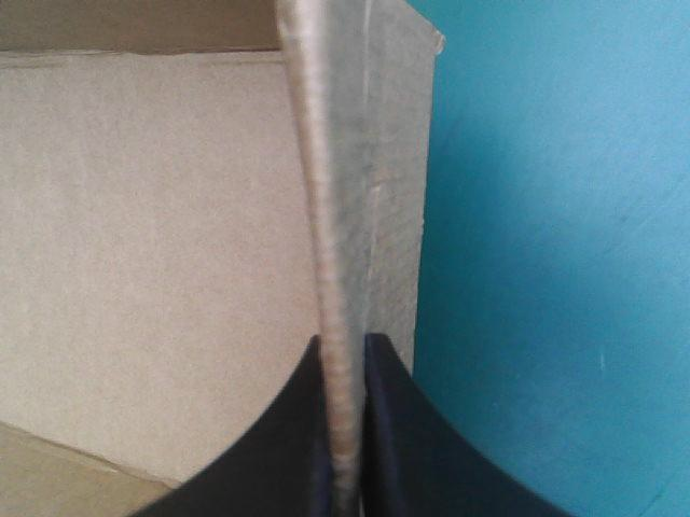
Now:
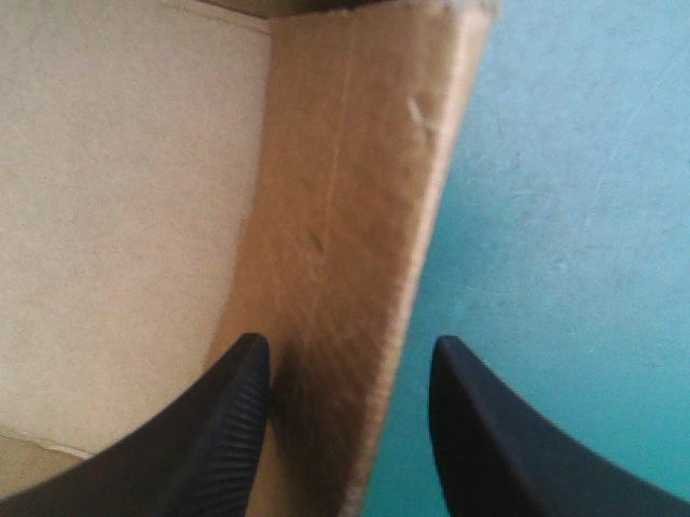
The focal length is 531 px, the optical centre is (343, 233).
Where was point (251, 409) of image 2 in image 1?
on the gripper
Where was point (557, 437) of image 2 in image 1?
on the gripper
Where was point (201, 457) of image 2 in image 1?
on the gripper
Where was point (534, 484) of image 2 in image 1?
on the gripper
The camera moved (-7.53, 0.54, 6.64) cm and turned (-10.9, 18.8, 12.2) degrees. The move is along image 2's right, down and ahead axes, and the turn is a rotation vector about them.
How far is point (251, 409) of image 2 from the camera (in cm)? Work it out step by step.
In image 1: it moves with the camera, so can't triangulate
Depth ≈ 10.1 cm
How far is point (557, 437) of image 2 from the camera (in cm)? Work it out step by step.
In image 1: it moves with the camera, so can't triangulate
Depth ≈ 8.0 cm
